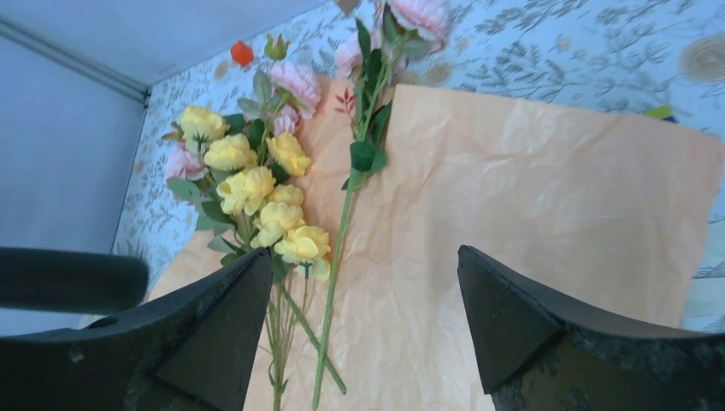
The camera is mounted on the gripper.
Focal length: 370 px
Give me the range from the camera to point <555, 129>. (in cm) No need to be exact. Say it as you would aloud. -> twenty-eight centimetres
Point <269, 171> — depth (cm)? No need to be exact. Say it as you would aloud. -> forty-two centimetres
Please compute the straight-line distance between point <699, 90> and point <269, 171>. (in cm) No need to be exact. Say it as you would aloud. -> thirty-nine centimetres
How far from point <239, 347> is point <333, 218> (cm)? No need to be exact. Say it as you would aloud. -> thirty-one centimetres
